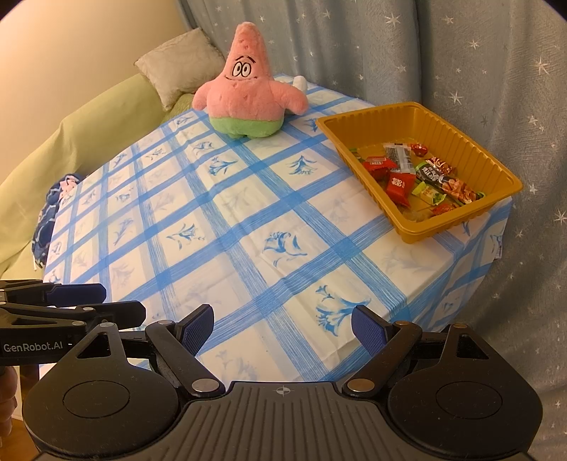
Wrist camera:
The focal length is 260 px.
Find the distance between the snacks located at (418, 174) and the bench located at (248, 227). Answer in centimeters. Around 26.4 centimeters, point to point.
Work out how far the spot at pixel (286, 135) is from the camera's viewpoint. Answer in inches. Its depth is about 19.9 inches.
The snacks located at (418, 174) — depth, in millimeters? The depth is 348 millimeters.
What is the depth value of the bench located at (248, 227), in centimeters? I'd say 36.8 centimeters.
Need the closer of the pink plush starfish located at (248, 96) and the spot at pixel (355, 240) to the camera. I'd say the spot at pixel (355, 240).
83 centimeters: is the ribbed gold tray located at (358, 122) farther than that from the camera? no
